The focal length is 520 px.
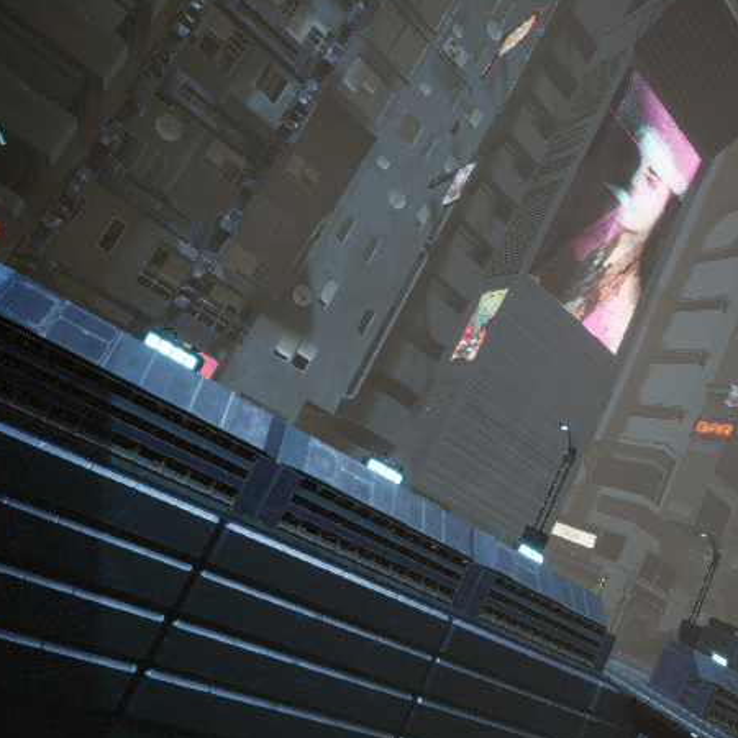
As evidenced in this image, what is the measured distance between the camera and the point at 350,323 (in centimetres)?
2442

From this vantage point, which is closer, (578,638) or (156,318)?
(578,638)

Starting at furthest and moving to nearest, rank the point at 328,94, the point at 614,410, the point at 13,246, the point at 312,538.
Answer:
1. the point at 614,410
2. the point at 328,94
3. the point at 13,246
4. the point at 312,538

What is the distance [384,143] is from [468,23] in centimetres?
806

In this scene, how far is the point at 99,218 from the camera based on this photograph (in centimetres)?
1974

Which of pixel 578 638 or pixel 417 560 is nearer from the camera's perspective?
pixel 417 560

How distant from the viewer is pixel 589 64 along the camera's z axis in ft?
110

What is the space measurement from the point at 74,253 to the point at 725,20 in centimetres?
3488

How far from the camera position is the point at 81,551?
27.4ft

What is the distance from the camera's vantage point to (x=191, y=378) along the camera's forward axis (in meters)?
10.0

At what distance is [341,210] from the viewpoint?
24.2 metres

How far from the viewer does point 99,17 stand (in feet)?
57.1

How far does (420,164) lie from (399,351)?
9074 millimetres

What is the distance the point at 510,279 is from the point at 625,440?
30497mm

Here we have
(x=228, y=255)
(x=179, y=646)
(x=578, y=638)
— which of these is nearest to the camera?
(x=179, y=646)

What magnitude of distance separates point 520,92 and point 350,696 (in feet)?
106

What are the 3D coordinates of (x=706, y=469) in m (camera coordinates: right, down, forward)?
(29.71, 9.00, 45.44)

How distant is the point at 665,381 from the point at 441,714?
47.3 meters

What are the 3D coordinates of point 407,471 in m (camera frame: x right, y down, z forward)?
(1.91, 5.13, 25.60)

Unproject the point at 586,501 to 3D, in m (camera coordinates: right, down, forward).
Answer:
(21.05, 12.90, 49.82)

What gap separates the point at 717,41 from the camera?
30.2 metres

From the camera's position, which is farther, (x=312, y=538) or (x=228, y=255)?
(x=228, y=255)

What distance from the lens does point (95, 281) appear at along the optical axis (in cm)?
1967
